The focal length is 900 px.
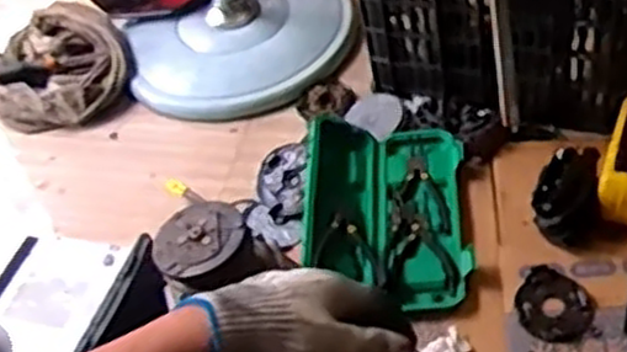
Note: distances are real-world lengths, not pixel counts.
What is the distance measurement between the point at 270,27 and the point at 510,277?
0.592 meters

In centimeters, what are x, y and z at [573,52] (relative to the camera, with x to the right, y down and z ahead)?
(35.0, -16.7, 118.2)

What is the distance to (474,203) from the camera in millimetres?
1186

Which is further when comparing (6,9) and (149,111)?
(6,9)

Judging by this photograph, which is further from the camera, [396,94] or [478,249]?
[396,94]

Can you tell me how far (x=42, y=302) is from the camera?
107.4cm

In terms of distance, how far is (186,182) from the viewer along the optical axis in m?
1.302

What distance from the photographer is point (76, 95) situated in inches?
54.68

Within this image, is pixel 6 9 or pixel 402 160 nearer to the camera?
pixel 402 160

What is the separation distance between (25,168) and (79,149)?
82mm

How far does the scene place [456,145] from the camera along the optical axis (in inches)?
48.80

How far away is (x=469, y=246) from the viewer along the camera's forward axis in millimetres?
1108

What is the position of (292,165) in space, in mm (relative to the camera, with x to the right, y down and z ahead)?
(-27, -14, 1243)

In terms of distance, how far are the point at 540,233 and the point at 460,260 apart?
0.108 metres

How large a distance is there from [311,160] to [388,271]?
210 millimetres

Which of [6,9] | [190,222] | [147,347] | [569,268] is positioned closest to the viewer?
[147,347]

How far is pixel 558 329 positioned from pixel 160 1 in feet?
2.797

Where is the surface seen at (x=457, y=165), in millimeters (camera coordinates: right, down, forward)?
(198, -14, 1221)

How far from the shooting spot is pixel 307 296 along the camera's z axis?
57.9cm

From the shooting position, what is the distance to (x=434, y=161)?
4.014 feet

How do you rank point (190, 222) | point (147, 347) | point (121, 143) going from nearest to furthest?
point (147, 347)
point (190, 222)
point (121, 143)

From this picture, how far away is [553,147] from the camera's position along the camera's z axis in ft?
3.848

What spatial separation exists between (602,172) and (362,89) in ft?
1.428
